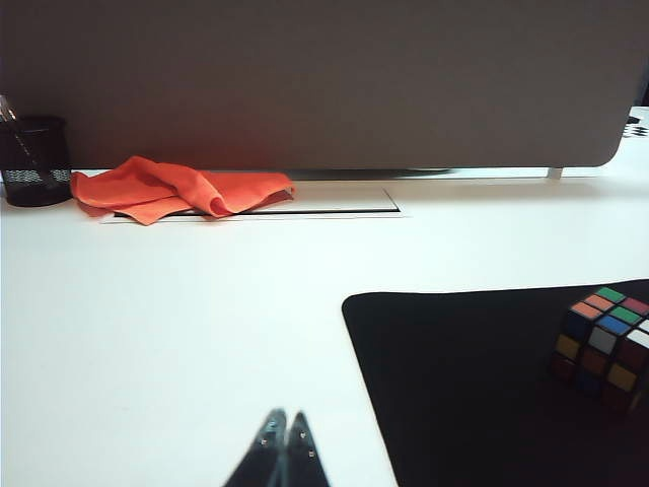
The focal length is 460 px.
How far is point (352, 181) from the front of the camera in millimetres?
749

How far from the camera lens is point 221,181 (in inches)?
26.30

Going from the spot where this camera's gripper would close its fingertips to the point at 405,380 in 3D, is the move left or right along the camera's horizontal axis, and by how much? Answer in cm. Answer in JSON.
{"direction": "right", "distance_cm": 6.3}

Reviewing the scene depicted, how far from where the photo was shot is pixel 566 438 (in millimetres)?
300

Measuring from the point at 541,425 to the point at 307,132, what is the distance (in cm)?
51.2

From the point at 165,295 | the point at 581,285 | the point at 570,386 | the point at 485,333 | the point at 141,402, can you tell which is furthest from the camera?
the point at 581,285

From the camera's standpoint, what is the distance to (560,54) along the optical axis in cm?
68.6

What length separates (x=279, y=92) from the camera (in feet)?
2.151

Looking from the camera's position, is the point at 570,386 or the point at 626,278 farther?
the point at 626,278

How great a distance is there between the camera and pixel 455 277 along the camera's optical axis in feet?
1.593

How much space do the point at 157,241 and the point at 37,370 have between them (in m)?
0.215

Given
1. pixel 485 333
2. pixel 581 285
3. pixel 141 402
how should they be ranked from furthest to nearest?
pixel 581 285, pixel 485 333, pixel 141 402

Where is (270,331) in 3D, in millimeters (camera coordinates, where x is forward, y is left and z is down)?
(390, 53, 73)

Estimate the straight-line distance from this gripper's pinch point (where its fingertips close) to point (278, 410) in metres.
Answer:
0.234

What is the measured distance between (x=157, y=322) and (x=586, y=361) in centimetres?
33.7

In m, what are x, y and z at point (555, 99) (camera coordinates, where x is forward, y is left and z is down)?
(0.722, -0.346, -0.226)

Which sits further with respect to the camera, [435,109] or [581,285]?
[435,109]

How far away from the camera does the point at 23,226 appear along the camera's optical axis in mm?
551

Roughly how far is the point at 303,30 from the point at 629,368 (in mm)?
538

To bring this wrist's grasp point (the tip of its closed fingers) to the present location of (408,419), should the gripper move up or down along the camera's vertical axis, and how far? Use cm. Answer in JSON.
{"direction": "down", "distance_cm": 7.9}

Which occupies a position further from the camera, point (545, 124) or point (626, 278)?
point (545, 124)

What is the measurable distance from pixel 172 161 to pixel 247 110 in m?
0.138

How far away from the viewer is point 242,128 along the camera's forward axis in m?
0.675

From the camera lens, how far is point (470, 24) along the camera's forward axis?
25.44 inches

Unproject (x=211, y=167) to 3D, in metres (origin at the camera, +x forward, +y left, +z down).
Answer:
(0.701, 0.185, -0.117)

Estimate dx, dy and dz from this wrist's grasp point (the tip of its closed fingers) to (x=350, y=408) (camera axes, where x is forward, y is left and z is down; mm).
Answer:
(224, -21, 75)

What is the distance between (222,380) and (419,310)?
18.5 cm
